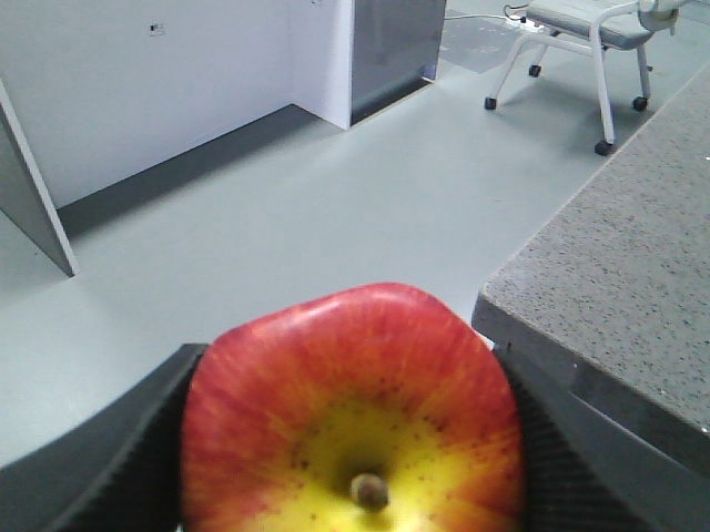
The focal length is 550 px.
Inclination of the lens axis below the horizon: 43°
